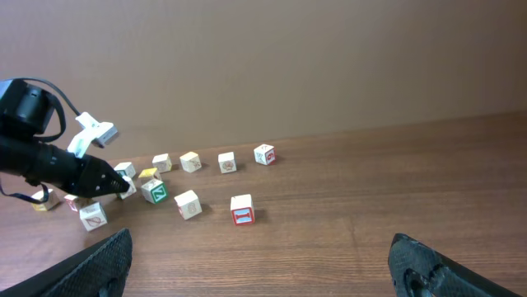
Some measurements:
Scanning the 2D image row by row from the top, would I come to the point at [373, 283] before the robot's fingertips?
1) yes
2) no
2
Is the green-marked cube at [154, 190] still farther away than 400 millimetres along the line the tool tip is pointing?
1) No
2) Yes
1
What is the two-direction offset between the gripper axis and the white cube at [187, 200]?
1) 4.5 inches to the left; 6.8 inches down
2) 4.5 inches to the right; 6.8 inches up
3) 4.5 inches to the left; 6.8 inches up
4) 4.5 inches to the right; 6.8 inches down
1
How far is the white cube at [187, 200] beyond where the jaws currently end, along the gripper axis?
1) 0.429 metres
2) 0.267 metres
2
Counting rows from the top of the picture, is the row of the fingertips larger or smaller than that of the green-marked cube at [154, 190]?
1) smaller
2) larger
2
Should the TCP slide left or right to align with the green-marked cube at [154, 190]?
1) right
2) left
2
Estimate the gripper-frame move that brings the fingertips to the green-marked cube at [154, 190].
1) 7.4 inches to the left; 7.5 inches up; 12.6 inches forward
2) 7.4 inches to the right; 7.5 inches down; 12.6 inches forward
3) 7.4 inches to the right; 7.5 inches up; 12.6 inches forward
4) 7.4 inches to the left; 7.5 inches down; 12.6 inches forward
4
